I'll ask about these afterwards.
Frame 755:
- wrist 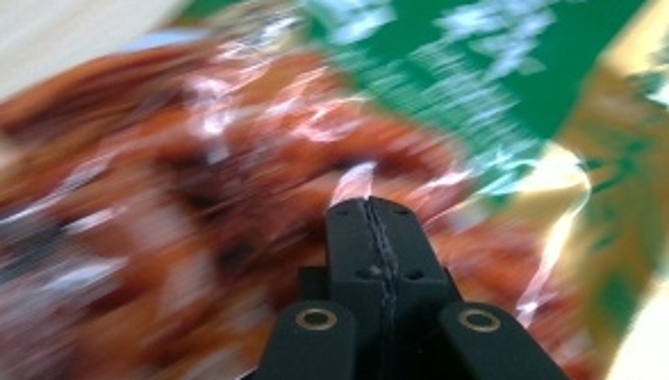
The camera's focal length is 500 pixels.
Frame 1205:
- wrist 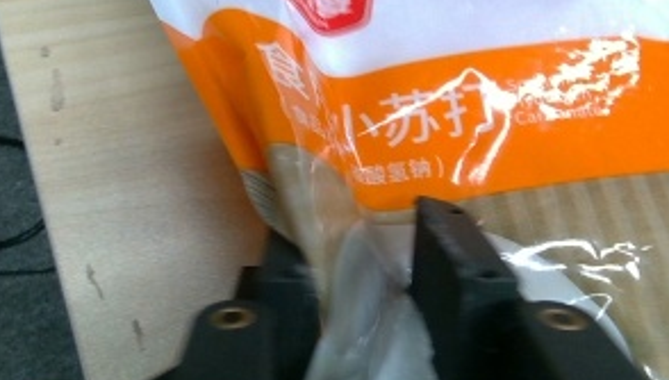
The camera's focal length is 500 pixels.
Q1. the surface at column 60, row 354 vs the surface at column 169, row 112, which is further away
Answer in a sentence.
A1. That would be the surface at column 60, row 354.

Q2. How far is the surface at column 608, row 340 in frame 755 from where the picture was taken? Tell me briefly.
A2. About 0.13 m from the camera.

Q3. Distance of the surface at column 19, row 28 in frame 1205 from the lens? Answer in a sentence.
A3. It's roughly 0.13 m from the lens.

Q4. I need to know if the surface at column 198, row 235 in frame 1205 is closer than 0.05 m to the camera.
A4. no

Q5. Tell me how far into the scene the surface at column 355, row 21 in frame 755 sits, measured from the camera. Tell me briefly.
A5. 0.14 m or so.

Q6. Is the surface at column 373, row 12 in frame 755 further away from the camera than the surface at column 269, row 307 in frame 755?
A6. yes

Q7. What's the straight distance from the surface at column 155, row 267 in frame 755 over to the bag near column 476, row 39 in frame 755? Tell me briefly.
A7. 0.11 m

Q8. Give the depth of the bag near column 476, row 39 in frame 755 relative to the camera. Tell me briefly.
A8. Estimated at 0.15 m.

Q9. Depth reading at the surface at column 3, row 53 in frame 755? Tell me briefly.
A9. Maybe 0.12 m.

